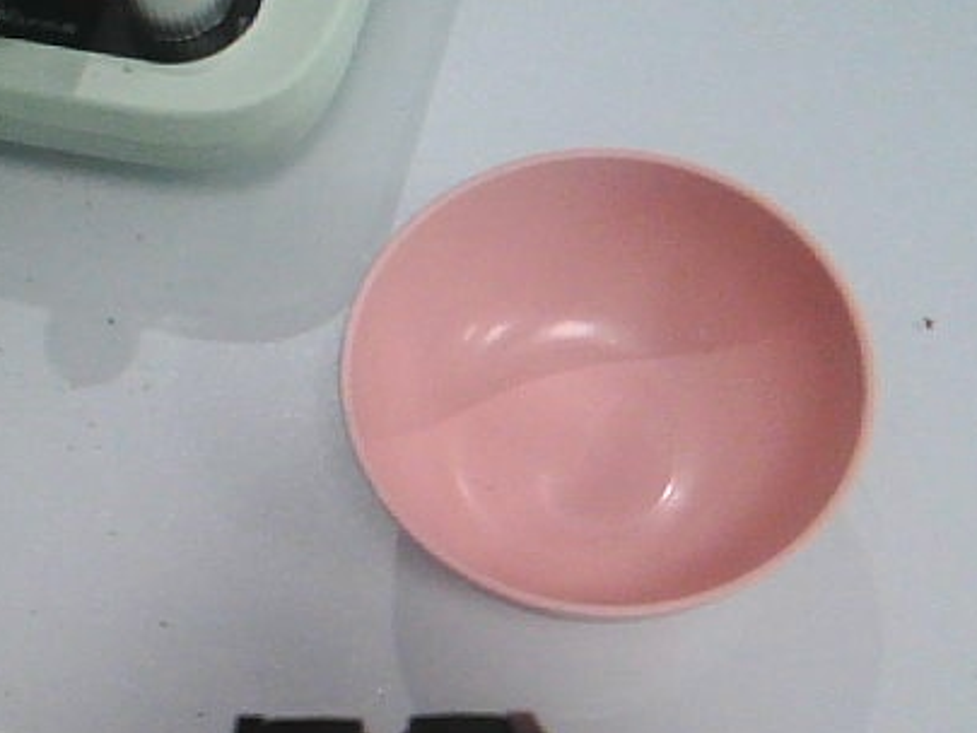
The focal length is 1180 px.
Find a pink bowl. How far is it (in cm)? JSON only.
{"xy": [604, 382], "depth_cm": 35.8}
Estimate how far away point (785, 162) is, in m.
0.397
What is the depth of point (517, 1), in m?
0.432
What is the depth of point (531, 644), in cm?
34.1
